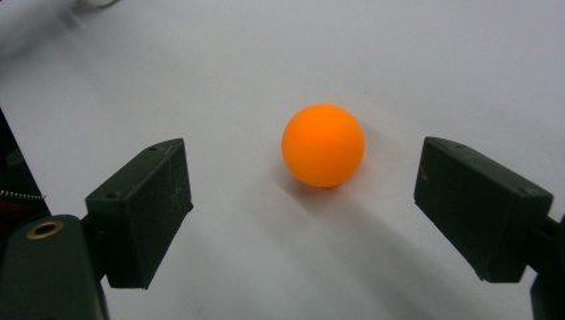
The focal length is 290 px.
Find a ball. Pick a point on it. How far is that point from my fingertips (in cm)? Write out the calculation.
Where the fingertips would meet: pixel (304, 182), depth ≈ 11.2 cm
Ball: pixel (323, 146), depth ≈ 12.7 cm
Ahead = object depth − fingertip depth = 12.7 − 11.2 = 1.5 cm
Right of the fingertips ≈ 0.9 cm
Down from the fingertips ≈ -1.5 cm
Distance = √(ahead² + right² + down²) = √(1.5² + 0.9² + (-1.5)²) = 2.3 cm
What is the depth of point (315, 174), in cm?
13.0
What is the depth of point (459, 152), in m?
0.083
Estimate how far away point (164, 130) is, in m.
0.202
